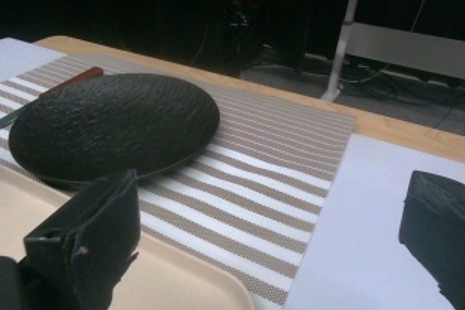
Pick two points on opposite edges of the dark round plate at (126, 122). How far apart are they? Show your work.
Physical size ≈ 20.2 cm
Edges: (9, 143), (219, 113)
Apparent size = √((219 − 9)² + (143 − 113)²) = 212 px
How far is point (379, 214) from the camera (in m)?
0.28
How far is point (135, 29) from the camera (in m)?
1.49
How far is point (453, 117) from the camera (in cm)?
161.2
